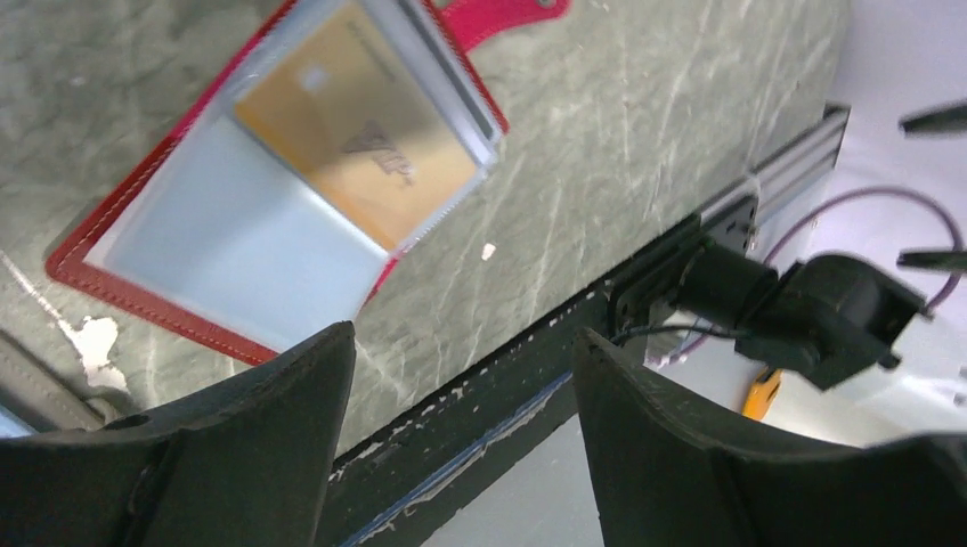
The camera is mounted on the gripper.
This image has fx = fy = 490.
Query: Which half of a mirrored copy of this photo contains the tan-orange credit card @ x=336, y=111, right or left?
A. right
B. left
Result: A. right
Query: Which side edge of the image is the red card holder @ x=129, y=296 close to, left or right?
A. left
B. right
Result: A. left
